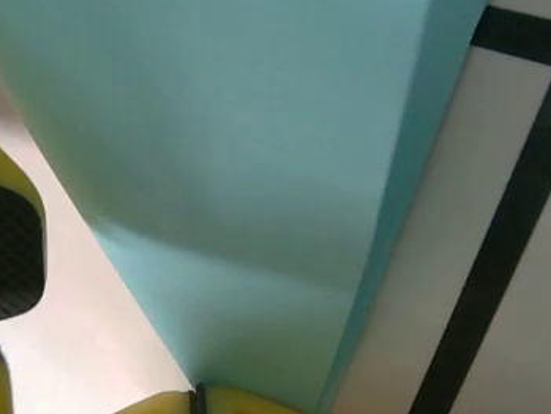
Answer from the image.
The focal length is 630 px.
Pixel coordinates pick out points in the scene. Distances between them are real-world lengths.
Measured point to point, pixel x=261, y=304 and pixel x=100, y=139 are 34 millimeters apart.
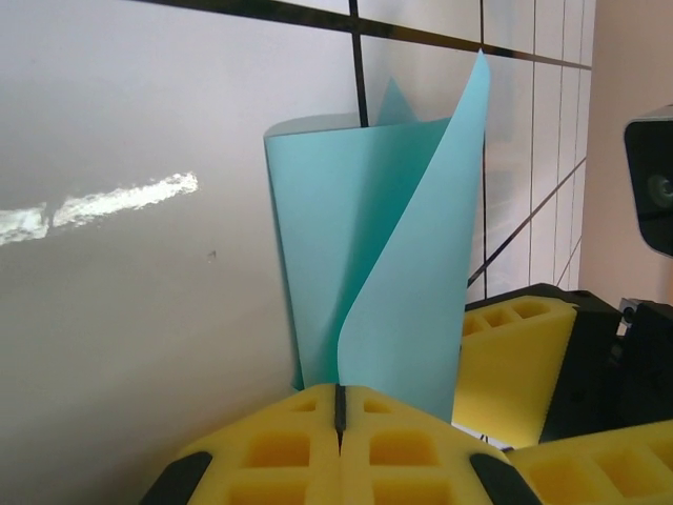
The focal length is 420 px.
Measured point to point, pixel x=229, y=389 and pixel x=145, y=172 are 44 millimeters apart.
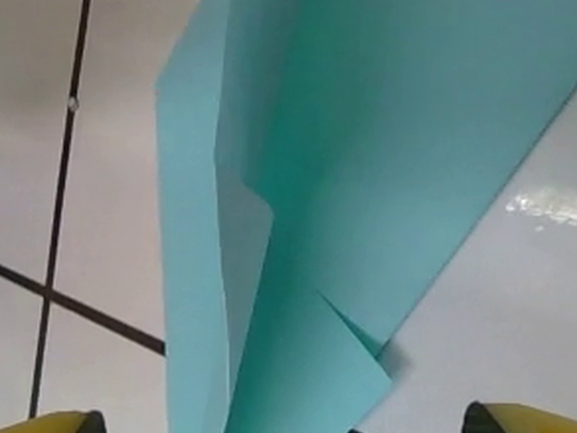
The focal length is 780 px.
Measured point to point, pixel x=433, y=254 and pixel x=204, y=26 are 86 millimeters apart.
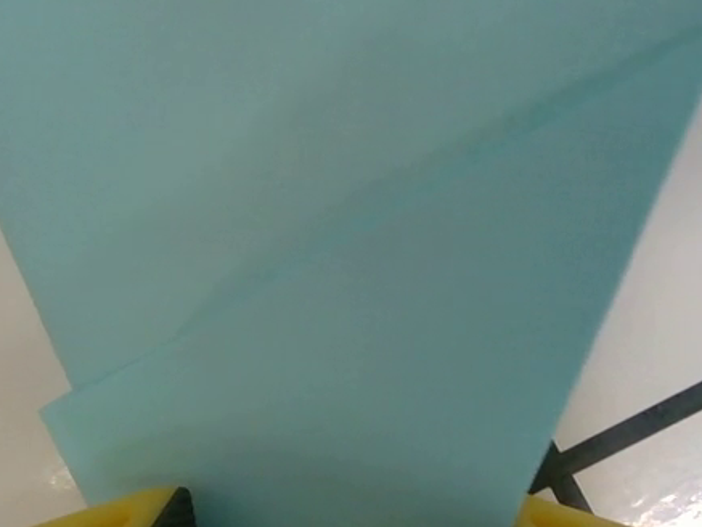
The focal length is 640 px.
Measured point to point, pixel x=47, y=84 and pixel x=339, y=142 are 52 millimeters apart.
